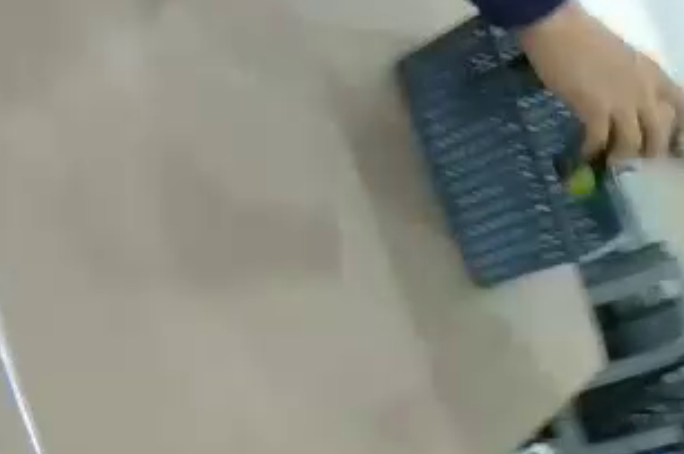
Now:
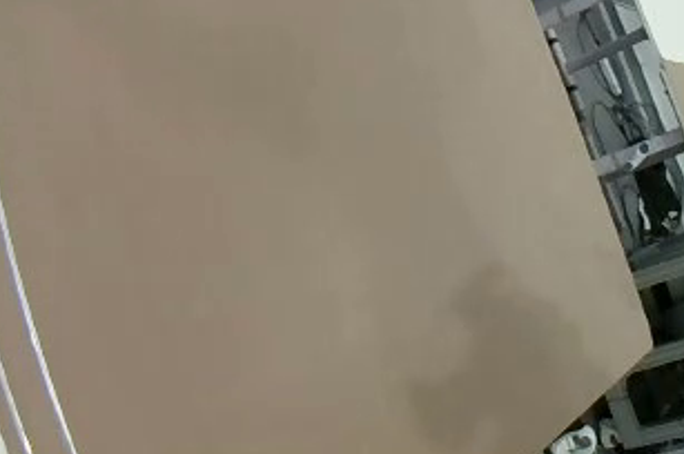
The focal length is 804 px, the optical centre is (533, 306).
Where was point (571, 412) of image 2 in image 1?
[527, 427]
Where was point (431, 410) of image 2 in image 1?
[389, 428]
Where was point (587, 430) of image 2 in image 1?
[538, 447]
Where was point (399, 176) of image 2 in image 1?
[357, 195]
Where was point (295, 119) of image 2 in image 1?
[255, 136]
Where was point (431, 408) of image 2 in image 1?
[389, 426]
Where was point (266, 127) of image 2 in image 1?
[227, 144]
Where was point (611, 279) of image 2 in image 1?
[562, 297]
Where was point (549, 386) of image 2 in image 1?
[503, 403]
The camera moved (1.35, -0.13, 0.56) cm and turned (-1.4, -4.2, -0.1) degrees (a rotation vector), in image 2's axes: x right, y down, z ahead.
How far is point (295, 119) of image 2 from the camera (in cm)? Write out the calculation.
Same point in image 1: (255, 136)
Lens distortion: too large to triangulate
Depth ≈ 62.6 cm
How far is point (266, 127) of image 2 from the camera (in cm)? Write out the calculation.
Same point in image 1: (227, 144)
Lens distortion: too large to triangulate
Depth ≈ 59.2 cm
